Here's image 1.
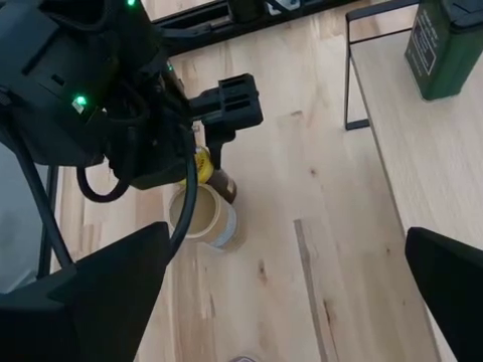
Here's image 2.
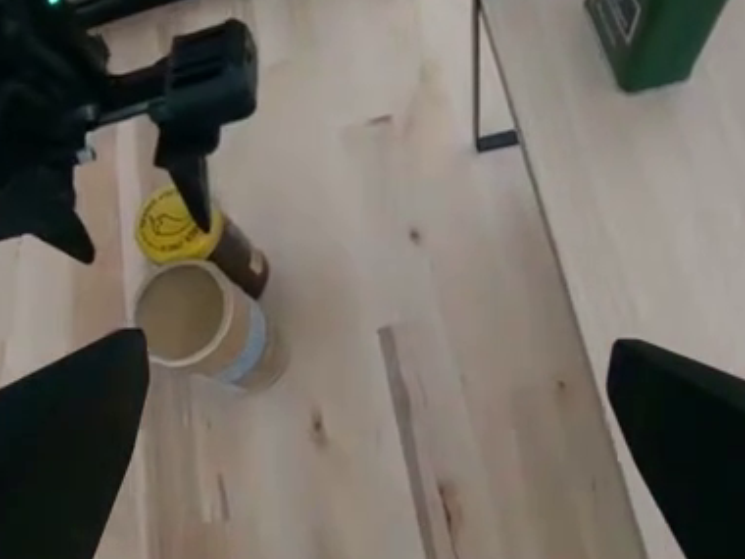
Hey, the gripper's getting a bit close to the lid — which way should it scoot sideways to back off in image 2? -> right
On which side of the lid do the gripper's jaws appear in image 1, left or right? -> left
